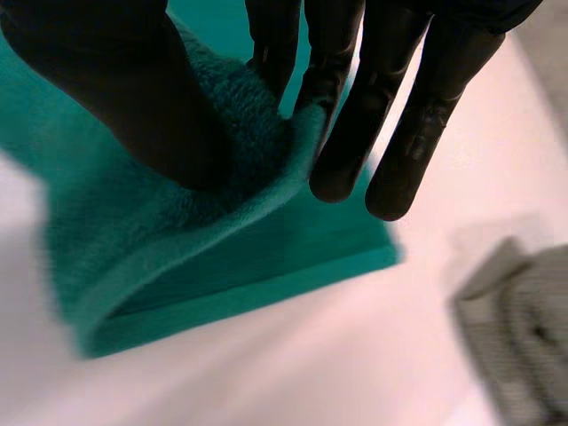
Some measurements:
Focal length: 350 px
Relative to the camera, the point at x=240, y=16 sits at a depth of 28 cm.
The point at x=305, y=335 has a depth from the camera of 24 cm.
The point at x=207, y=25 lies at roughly 26 cm from the camera.
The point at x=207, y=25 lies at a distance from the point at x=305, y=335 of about 24 cm.
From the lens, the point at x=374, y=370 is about 26 cm away.
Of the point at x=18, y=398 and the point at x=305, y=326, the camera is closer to the point at x=18, y=398.
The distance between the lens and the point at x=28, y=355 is 17 cm.
